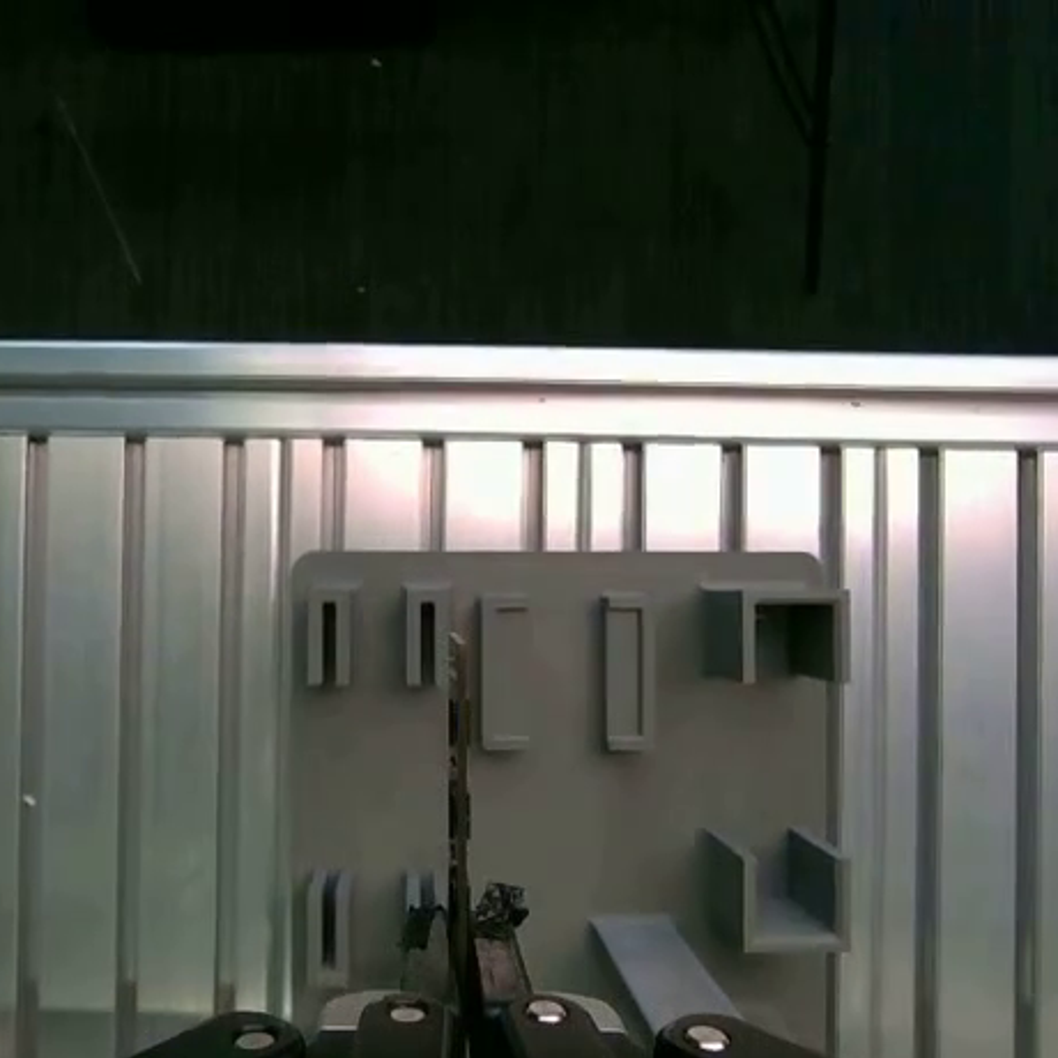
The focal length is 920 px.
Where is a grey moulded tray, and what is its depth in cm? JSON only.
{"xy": [647, 695], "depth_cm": 34.0}
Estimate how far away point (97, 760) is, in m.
0.36
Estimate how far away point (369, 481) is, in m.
0.36
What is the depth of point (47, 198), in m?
1.19
